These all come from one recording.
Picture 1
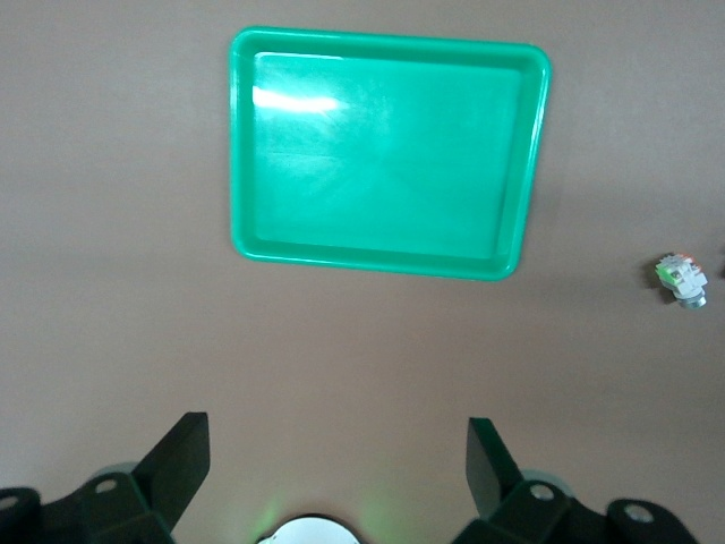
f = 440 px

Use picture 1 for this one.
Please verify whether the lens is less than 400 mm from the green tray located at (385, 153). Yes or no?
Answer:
no
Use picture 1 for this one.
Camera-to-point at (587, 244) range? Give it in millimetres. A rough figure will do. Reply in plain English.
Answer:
Roughly 525 mm from the viewpoint.
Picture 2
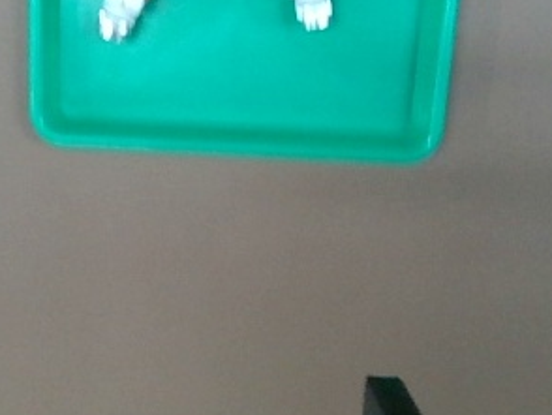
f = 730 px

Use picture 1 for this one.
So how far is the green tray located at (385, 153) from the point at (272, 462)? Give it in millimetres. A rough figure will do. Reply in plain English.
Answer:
Best guess: 465 mm.
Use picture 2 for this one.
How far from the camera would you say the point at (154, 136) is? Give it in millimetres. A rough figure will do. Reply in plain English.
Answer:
I'd say 600 mm.
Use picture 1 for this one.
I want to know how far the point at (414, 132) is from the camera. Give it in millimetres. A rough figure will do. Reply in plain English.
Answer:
I'd estimate 494 mm.
